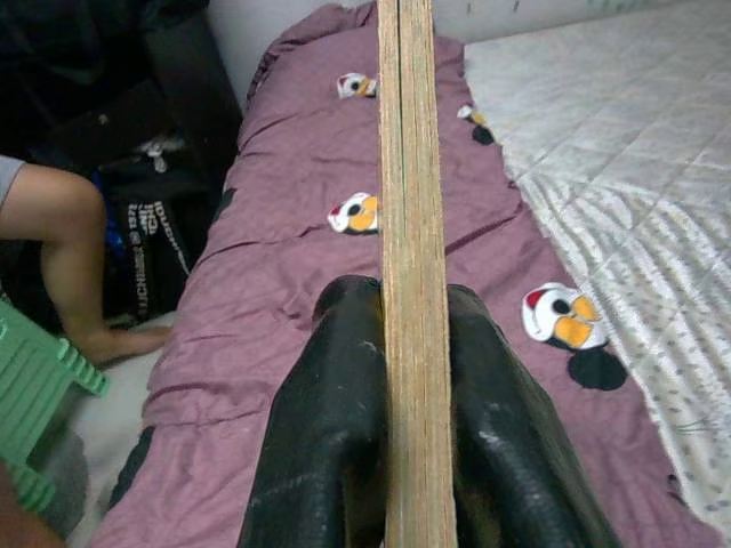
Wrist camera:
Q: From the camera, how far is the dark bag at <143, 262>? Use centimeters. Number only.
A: 108.1
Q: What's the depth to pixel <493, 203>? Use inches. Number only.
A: 24.7
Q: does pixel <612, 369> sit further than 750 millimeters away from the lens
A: No.
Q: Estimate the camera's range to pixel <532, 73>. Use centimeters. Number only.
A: 97.5
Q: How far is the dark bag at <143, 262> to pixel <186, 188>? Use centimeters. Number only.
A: 20.3
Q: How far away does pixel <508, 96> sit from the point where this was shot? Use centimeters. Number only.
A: 91.8
